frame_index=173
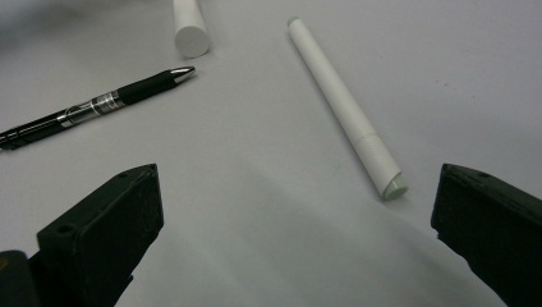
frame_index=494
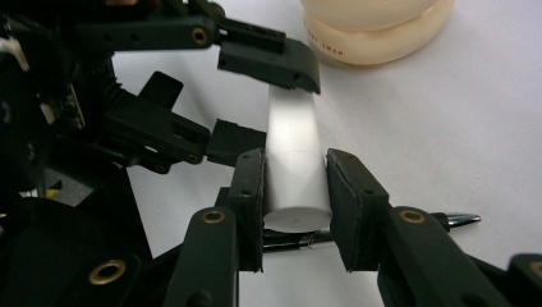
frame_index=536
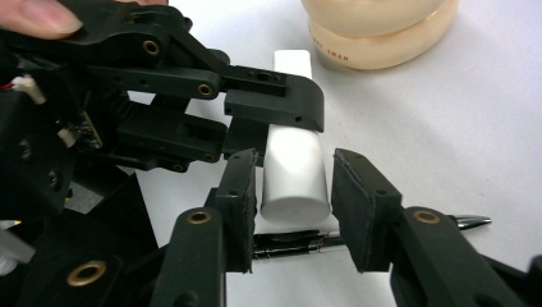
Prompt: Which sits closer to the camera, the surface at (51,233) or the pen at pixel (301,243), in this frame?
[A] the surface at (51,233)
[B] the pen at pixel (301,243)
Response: B

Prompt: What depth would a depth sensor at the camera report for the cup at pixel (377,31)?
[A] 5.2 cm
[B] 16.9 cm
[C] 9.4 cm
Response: B

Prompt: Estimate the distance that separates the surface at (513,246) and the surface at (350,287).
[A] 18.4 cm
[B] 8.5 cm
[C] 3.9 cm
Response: B

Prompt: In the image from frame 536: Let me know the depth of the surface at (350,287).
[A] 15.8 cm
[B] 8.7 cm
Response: A

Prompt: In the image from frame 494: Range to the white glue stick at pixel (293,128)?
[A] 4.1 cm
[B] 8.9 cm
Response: B

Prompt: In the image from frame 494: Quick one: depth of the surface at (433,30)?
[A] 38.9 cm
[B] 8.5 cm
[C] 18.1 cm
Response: C

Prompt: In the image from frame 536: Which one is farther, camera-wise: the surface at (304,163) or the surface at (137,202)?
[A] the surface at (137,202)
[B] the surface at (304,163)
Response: A

